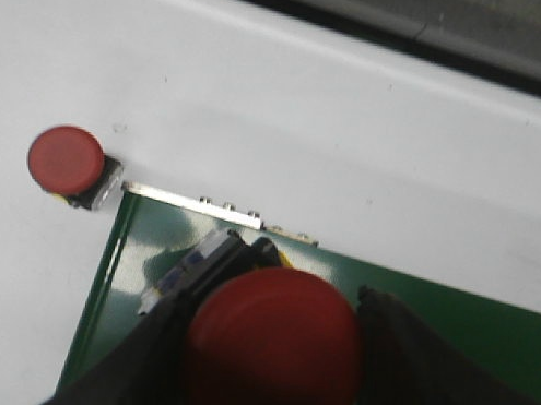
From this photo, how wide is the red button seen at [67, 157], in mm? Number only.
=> 37
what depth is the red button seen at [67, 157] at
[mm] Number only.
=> 283
